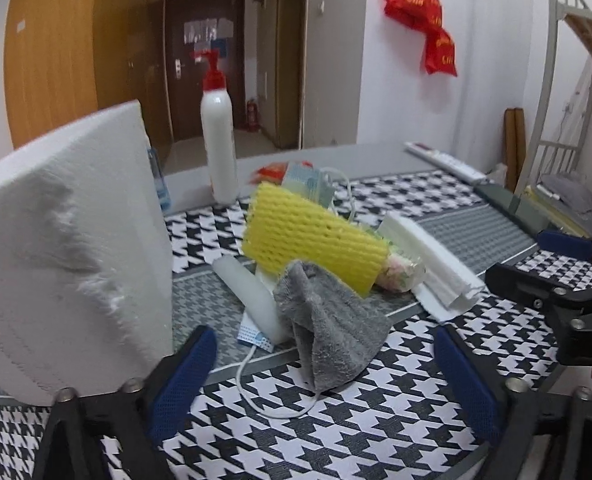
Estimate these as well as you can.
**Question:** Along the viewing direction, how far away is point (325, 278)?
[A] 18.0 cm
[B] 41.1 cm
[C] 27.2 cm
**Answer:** A

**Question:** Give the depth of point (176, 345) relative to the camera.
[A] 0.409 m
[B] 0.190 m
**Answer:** B

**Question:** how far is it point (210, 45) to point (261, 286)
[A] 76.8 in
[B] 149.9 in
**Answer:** B

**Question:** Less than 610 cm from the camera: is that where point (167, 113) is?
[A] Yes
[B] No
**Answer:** A

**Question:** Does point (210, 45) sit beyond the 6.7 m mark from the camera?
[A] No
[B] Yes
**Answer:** A

